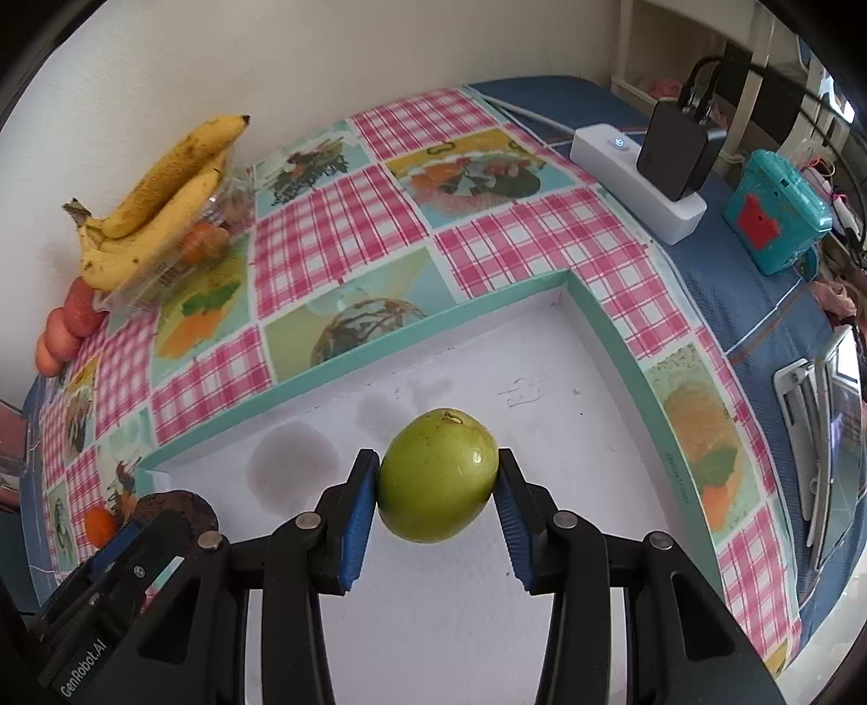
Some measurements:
Query: Camera distance of the white power strip? No need to be exact.
Result: 0.19 meters
Query: width of the green fruit? No need to be exact.
Result: 0.04 meters
Query: In this picture, how far from the camera is the green fruit? No need to be exact.
Result: 0.10 meters
